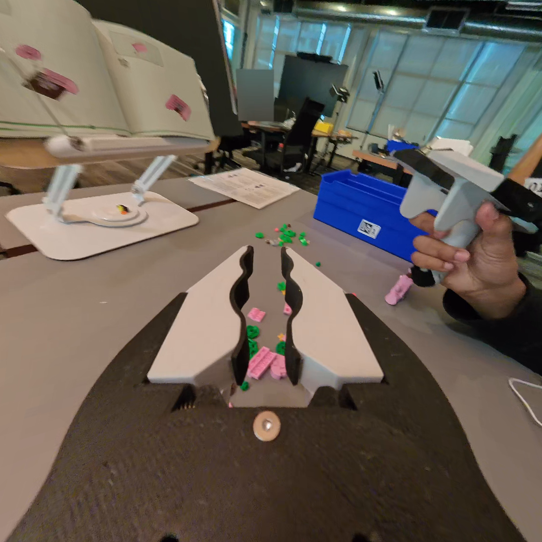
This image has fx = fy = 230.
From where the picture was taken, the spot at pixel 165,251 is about 0.338 m away.
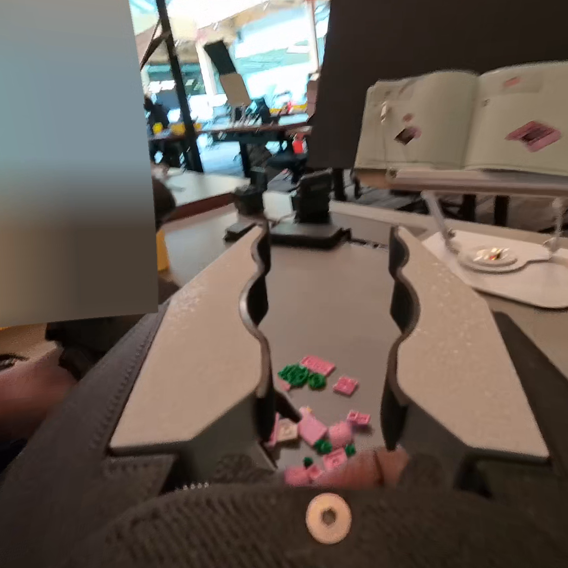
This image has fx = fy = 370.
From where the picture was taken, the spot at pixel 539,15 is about 0.310 m away.
